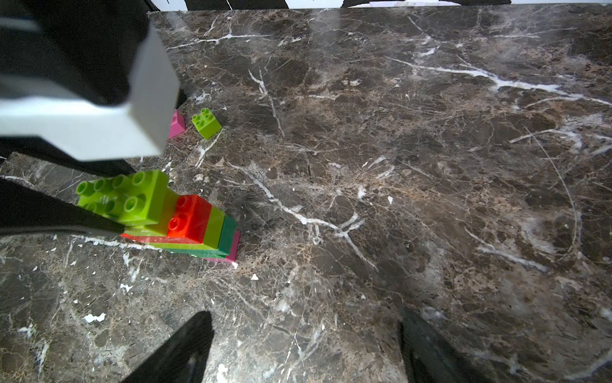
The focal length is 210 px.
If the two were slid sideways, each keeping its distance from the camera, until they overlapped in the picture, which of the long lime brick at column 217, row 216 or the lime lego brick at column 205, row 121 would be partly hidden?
the lime lego brick

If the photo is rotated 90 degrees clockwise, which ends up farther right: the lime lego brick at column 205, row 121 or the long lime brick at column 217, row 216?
the lime lego brick

